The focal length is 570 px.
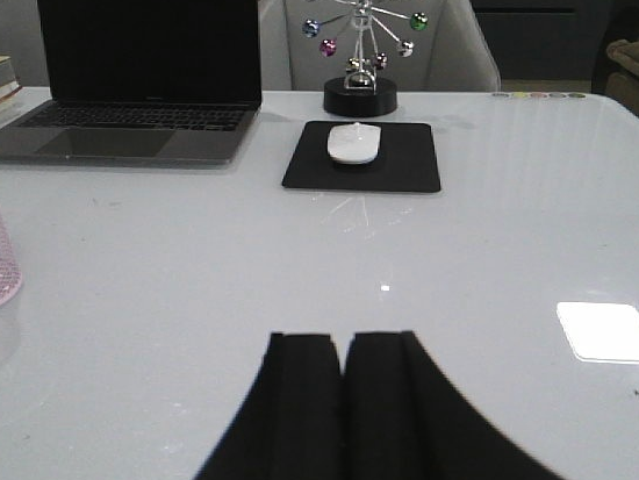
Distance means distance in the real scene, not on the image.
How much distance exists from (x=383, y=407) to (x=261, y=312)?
1.055 ft

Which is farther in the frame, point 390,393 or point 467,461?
point 390,393

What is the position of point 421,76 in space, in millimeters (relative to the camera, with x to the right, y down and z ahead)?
(181, -291, 1006)

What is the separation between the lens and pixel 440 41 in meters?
0.969

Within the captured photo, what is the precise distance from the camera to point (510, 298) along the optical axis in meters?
0.420

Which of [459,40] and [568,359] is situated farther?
[459,40]

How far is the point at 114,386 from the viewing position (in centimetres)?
35.2

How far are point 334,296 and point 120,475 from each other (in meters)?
0.184

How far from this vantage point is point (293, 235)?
0.503m

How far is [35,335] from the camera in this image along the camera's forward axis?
1.292ft

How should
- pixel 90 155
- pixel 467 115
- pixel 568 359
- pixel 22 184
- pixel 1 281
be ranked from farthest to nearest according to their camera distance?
pixel 467 115
pixel 90 155
pixel 22 184
pixel 1 281
pixel 568 359

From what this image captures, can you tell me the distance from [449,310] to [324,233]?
0.143 m

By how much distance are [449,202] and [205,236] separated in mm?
233

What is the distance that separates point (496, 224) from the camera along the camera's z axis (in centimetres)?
51.3

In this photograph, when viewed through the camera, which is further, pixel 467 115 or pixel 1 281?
pixel 467 115

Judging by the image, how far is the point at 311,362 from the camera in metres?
0.105

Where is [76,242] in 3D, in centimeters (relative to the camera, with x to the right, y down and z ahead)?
(-20.8, 0.2, 49.9)

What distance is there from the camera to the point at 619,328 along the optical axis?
389 mm

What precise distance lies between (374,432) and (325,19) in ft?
3.292

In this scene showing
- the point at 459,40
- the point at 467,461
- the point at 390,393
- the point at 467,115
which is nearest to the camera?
the point at 467,461

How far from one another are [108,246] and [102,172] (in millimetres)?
163

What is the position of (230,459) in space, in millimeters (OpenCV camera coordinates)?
(-12, 29, 79)

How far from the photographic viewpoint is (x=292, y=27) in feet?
3.310
